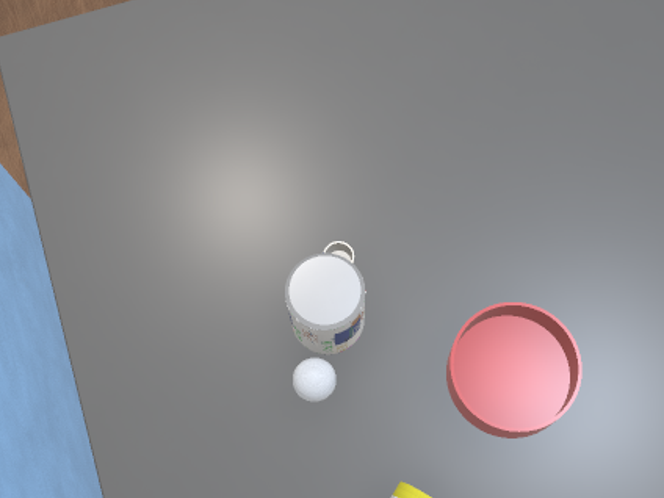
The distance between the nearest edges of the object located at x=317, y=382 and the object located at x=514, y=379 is 11 centimeters.
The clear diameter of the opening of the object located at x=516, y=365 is 12 centimeters.
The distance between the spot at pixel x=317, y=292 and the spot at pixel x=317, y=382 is 10 centimeters.
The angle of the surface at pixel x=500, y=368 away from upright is 90°.
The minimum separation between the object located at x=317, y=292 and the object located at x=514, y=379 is 9 centimeters.
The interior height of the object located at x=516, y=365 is 4 centimeters.
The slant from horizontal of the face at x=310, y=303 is 0°.
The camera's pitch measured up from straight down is 19°.
